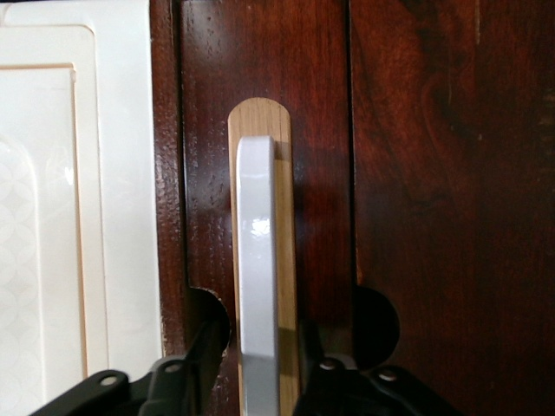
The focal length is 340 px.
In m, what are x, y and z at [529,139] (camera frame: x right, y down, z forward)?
(0.112, -0.033, 0.151)

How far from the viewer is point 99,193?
168 millimetres

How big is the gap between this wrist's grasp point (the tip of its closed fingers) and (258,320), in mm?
33

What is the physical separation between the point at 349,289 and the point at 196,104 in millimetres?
115

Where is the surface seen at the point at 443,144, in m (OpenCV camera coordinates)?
(0.075, -0.031, 0.153)

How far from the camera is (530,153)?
15.1 cm

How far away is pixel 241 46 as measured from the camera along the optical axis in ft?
0.522

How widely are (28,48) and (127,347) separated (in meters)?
0.158

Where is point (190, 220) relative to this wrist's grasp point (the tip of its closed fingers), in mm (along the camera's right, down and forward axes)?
(-32, -49, 2)

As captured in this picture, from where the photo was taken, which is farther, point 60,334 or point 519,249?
point 60,334

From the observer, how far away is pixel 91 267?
171 mm

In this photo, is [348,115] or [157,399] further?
[348,115]

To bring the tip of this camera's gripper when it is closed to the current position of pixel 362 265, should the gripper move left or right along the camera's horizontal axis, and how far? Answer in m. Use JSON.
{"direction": "right", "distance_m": 0.051}

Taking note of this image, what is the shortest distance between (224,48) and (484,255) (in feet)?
0.511

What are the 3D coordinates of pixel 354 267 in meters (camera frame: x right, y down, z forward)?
(0.035, 0.026, 0.158)

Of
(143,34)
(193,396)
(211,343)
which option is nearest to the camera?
(193,396)

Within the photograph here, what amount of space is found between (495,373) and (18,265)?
242mm

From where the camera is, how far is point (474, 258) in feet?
0.507

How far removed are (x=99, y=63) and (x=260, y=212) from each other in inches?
4.55

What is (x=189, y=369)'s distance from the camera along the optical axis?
11.4cm

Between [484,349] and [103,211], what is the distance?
0.642 feet

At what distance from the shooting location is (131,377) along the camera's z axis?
6.77 inches

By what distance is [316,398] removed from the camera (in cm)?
9.0

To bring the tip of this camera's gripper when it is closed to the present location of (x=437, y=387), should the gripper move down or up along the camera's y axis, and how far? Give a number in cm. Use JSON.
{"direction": "down", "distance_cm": 3.1}

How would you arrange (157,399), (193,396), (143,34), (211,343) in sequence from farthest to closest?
(143,34)
(211,343)
(193,396)
(157,399)

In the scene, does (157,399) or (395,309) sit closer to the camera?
(157,399)

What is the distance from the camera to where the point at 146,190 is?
0.546ft
